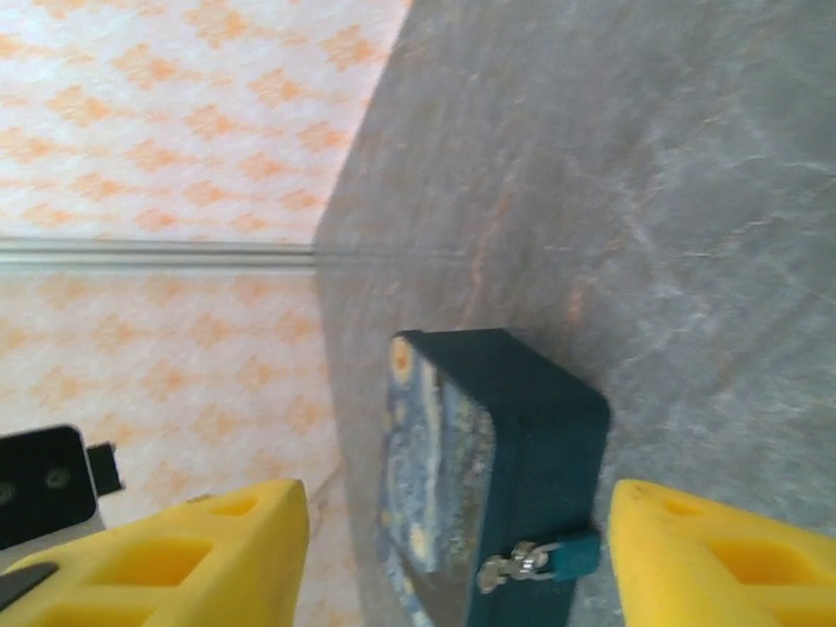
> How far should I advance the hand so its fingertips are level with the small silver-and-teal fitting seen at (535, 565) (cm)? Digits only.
12.6
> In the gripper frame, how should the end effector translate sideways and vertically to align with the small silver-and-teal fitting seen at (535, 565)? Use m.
right 0.040 / down 0.177
